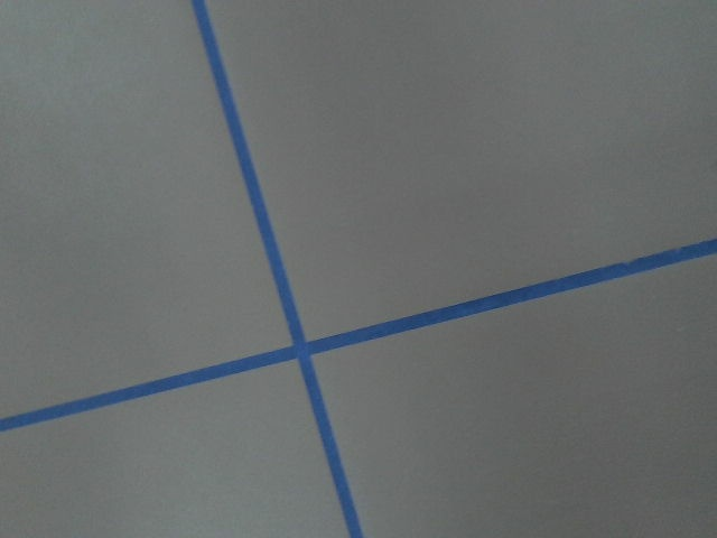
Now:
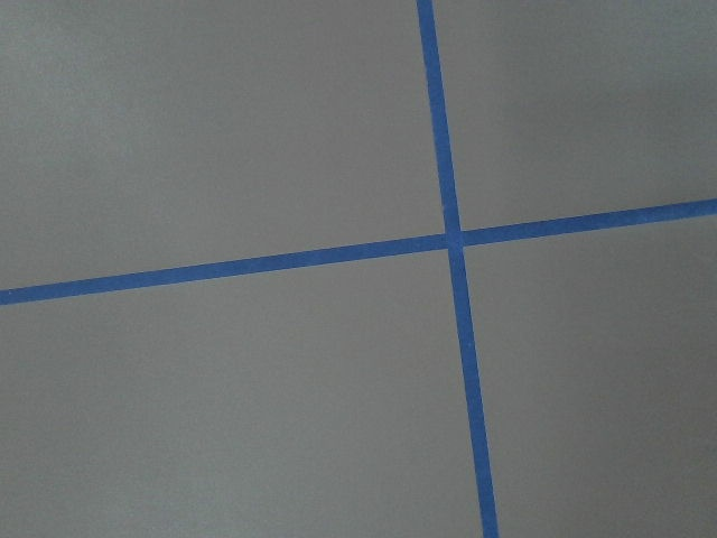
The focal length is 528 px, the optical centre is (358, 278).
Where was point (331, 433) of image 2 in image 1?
[280, 488]
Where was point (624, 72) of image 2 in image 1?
[507, 113]
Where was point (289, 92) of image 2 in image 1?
[195, 179]
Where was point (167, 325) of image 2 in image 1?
[121, 407]
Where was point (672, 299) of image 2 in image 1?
[582, 329]
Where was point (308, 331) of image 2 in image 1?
[246, 398]
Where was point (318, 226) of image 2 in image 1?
[240, 301]
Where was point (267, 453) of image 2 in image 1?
[226, 512]
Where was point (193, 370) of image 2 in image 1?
[150, 445]
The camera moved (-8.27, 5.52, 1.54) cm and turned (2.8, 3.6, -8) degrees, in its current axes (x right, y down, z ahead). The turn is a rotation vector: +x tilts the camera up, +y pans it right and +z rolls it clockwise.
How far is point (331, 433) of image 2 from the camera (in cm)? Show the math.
Match in image 1: (280, 488)
Lens distortion: small
Without the rotation = (280, 488) rotated by (-2.8, -3.6, 8) degrees = (212, 506)
Parallax in x = 212 − 331 = -119 px
Pixels from centre = 212 − 358 = -146 px
Depth = (focal length × move right − pixels from centre × move ahead) / parallax = (528 × (-8.27) − (-146) × 1.54) / (-119) = (-4366.56 − (-224.84)) / (-119) = -4141.72 / (-119) = 34.8 cm
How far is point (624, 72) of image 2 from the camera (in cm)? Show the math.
Match in image 1: (507, 113)
Lens distortion: small
Without the rotation = (507, 113) rotated by (-2.8, -3.6, 8) degrees = (489, 163)
Parallax in x = 489 − 624 = -135 px
Pixels from centre = 489 − 358 = 131 px
Depth = (focal length × move right − pixels from centre × move ahead) / parallax = (528 × (-8.27) − 131 × 1.54) / (-135) = (-4366.56 − 201.74) / (-135) = -4568.3 / (-135) = 33.8 cm
